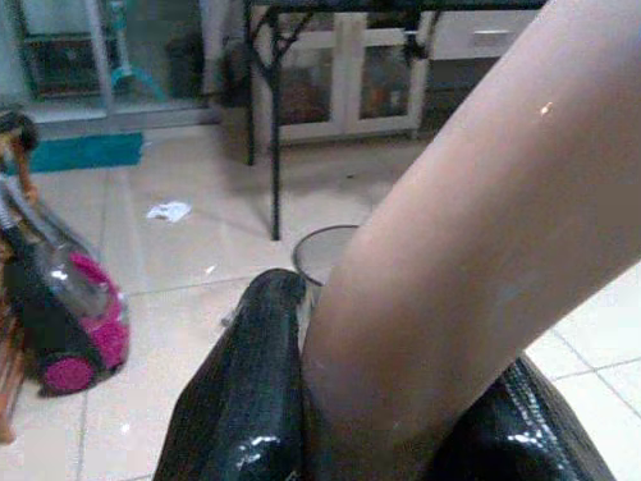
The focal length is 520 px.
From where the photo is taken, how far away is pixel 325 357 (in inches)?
2.44

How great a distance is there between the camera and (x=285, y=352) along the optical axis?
64mm

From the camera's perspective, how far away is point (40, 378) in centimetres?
106.9

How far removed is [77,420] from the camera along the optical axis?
99.8 centimetres

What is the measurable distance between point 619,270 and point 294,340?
0.043 meters

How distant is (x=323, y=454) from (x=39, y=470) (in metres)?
1.058

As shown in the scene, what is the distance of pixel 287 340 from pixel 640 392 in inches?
50.18

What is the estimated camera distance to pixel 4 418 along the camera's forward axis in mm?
929

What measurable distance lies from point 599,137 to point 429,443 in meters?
0.041

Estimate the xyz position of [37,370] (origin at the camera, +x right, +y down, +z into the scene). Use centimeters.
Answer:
(-59.7, 27.4, 107.9)

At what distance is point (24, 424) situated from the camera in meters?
0.983

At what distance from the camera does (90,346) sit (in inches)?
39.49

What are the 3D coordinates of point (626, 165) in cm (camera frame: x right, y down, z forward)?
(3.6, -0.9, 6.1)

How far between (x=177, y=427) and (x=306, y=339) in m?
0.019

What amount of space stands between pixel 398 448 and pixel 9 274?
1070mm

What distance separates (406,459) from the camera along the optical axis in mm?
64

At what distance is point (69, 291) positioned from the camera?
3.207 feet

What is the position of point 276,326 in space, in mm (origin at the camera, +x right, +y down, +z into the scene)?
(-6, 11, 68)
